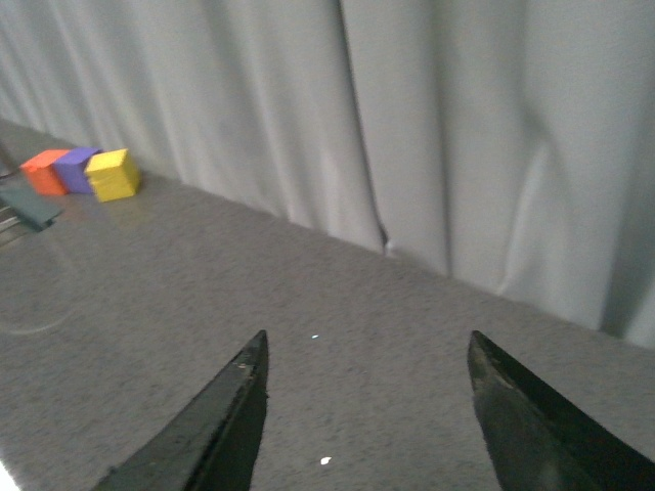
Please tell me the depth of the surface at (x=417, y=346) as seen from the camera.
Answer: The camera is 402 mm from the surface at (x=417, y=346).
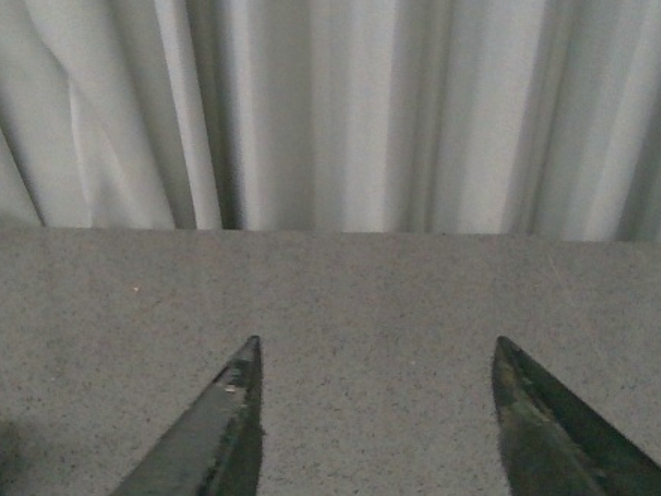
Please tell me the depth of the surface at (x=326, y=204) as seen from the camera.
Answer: The camera is 719 mm from the surface at (x=326, y=204).
